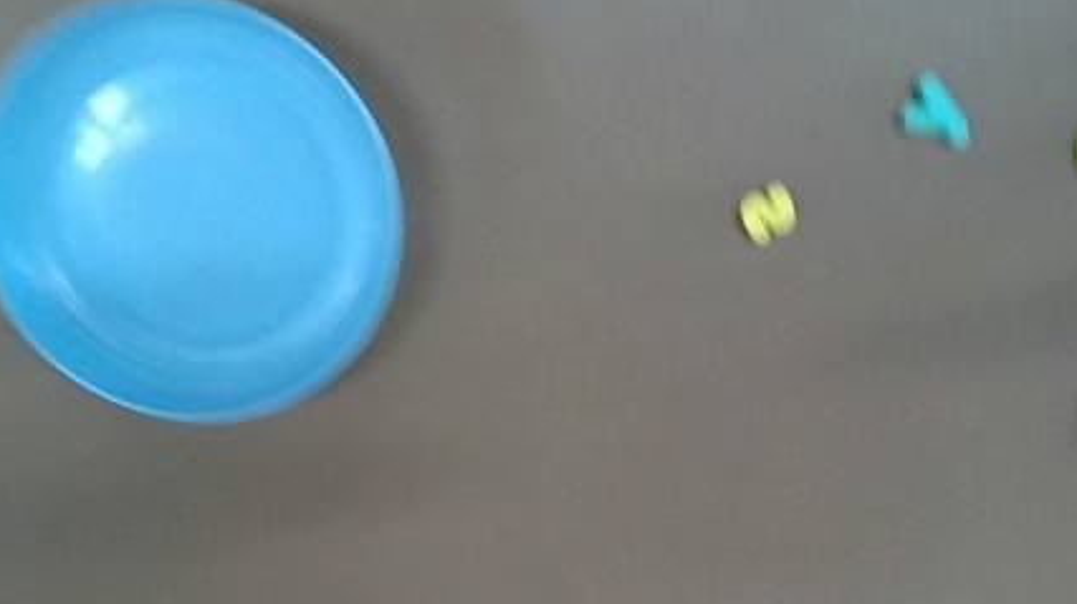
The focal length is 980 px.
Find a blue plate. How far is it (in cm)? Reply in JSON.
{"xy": [185, 200], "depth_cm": 46.9}
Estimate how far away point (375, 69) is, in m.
0.458
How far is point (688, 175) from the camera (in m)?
0.472
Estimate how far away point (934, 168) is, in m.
0.472
